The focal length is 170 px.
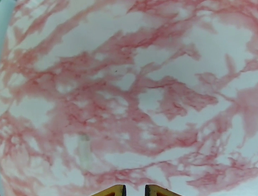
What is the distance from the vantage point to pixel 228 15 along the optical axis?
177 millimetres

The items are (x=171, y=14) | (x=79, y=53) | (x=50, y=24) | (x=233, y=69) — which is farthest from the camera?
(x=50, y=24)

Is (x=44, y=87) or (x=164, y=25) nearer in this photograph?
(x=164, y=25)

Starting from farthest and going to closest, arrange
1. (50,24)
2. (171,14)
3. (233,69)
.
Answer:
(50,24), (171,14), (233,69)

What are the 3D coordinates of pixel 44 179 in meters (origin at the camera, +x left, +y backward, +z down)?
(0.132, -0.223, 0.123)

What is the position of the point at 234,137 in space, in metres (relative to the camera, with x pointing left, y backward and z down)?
(-0.119, -0.167, 0.043)

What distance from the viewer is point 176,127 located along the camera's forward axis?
0.185 meters

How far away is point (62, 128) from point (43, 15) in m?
0.199

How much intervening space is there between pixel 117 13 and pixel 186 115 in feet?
0.514

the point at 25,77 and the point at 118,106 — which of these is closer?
the point at 118,106

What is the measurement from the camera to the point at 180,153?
18.1cm

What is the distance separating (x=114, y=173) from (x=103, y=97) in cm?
9.2

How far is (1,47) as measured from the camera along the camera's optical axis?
325 millimetres

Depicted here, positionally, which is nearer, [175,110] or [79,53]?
[175,110]

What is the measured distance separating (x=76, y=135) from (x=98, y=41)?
0.408 ft

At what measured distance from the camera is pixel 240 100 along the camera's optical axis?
168 millimetres

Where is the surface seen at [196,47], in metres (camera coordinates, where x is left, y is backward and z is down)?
(-0.077, -0.186, -0.059)

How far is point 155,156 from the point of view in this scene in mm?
188

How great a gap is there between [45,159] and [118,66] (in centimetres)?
16.9

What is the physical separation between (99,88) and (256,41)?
210 millimetres

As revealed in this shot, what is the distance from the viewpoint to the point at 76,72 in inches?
8.73

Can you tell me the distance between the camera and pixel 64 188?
0.213 m

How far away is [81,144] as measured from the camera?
21.1 cm
